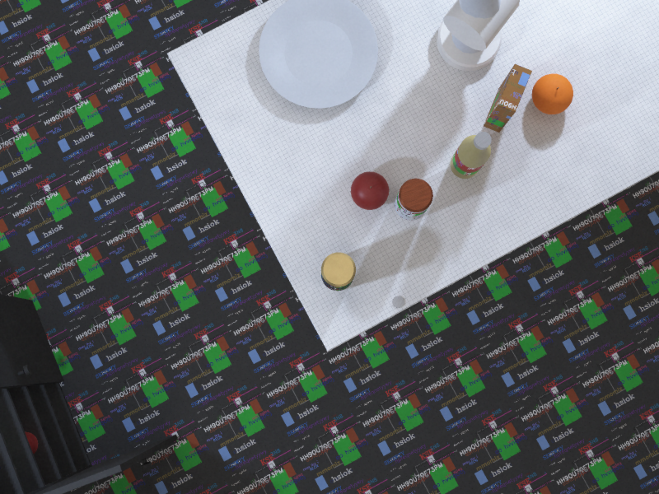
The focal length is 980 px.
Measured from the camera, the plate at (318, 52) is 2.0 metres away.
